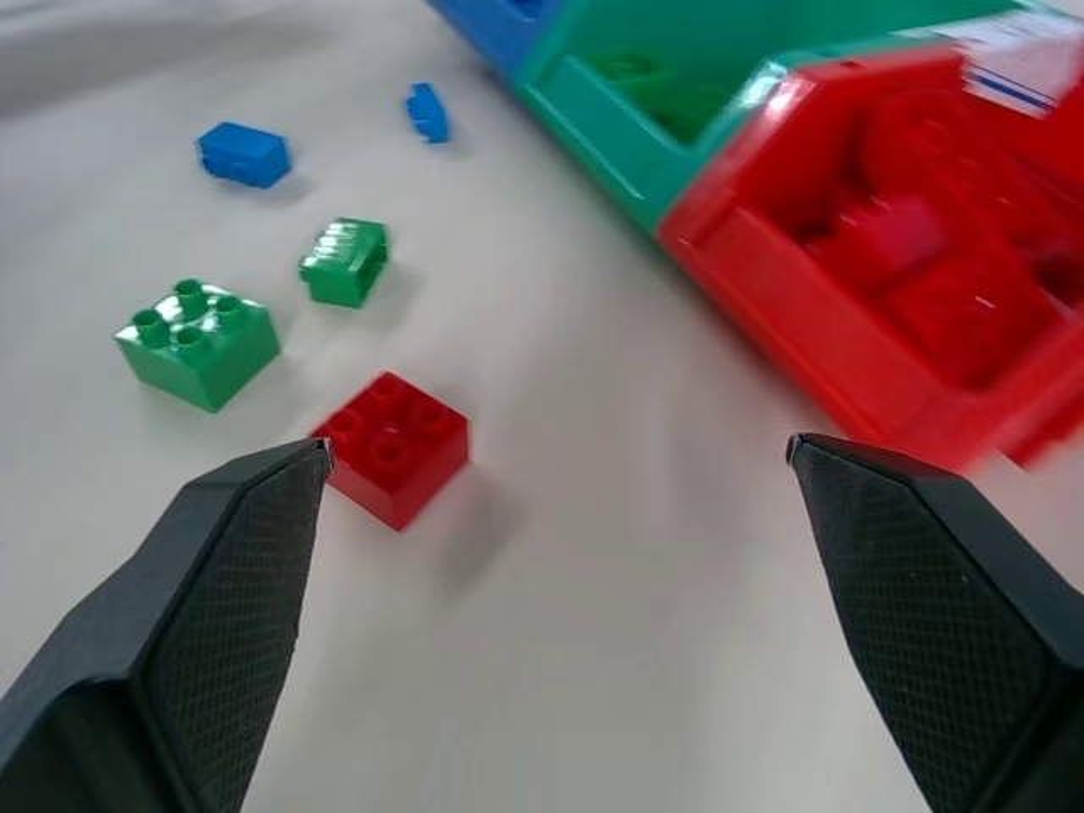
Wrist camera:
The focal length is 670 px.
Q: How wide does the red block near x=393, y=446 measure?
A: roughly 1.4 in
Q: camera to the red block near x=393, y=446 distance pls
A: It's 6.9 in away.
